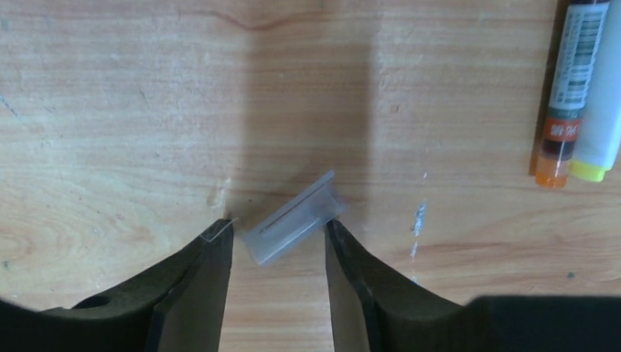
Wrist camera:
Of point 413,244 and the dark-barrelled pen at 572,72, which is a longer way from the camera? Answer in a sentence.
Point 413,244 sits farther back.
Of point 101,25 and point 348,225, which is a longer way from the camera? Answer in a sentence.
Point 348,225 sits farther back.
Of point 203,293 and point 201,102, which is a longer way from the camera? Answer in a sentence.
Point 201,102 sits farther back.
